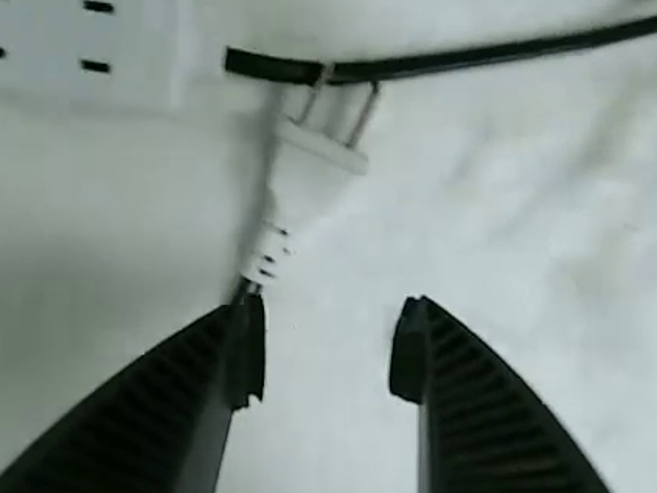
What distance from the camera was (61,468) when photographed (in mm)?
89

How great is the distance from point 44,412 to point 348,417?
0.252ft

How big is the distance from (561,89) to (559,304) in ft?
0.171

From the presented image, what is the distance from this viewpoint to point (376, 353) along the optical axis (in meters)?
0.177

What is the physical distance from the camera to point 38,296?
0.562 ft

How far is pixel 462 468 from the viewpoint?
90 mm

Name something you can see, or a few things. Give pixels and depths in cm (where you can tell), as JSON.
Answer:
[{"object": "black cable", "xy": [541, 52]}, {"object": "white two-prong plug", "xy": [316, 145], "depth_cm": 16.7}, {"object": "white outlet block", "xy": [69, 48], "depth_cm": 16.1}]

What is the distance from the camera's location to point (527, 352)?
0.178m

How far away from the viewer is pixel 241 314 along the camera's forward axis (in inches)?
4.99

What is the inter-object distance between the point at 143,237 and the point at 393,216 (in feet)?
0.201

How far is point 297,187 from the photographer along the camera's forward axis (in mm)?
169

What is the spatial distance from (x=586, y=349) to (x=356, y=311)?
0.192 feet

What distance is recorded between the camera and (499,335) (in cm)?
17.7

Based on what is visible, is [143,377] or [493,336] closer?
[143,377]

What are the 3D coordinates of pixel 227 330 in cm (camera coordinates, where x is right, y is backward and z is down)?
(-1.8, -12.2, 1.5)

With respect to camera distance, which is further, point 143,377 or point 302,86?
point 302,86

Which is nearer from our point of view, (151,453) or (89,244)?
(151,453)

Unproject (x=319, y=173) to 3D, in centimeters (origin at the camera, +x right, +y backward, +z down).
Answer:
(-0.2, -16.8, -1.8)
